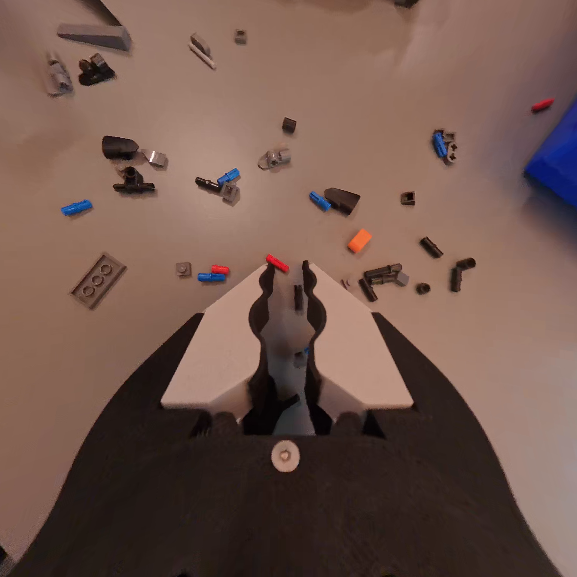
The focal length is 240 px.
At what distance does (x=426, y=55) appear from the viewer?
183 mm

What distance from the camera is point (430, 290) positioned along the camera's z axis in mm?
160

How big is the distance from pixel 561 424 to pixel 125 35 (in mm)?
381

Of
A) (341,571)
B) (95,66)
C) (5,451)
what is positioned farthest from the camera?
(95,66)

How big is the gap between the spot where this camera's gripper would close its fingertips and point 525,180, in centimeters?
18.1

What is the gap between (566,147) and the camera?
0.441 ft

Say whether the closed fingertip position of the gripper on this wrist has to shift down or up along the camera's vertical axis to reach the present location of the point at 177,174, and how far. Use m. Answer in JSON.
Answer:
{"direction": "up", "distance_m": 0.061}

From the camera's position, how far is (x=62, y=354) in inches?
5.64

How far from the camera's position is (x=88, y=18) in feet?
0.56

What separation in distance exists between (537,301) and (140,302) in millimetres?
259

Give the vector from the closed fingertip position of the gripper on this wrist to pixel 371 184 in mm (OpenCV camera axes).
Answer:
(57, -57, 15)

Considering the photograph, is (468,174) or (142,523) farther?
(468,174)

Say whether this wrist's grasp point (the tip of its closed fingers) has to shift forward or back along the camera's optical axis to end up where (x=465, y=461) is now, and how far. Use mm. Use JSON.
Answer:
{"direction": "back", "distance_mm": 100}

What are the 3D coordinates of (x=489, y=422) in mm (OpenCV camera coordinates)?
(125, 83, 150)

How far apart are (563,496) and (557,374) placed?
7.1 centimetres

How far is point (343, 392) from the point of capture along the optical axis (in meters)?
0.07

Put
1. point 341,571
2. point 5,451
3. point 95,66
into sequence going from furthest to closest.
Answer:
point 95,66 > point 5,451 > point 341,571

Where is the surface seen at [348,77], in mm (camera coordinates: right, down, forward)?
(44, -154, 177)

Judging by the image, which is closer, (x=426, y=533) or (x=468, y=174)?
(x=426, y=533)

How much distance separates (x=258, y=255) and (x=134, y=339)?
9.1 cm

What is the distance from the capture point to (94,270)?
0.493ft

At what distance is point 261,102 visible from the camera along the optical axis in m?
0.17

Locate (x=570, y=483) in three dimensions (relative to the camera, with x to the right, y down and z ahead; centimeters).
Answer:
(17.1, 11.8, 14.7)

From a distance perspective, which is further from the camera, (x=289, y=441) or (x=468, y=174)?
(x=468, y=174)

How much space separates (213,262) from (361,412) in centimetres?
12.4

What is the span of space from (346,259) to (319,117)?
0.10 meters

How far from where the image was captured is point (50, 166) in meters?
0.16
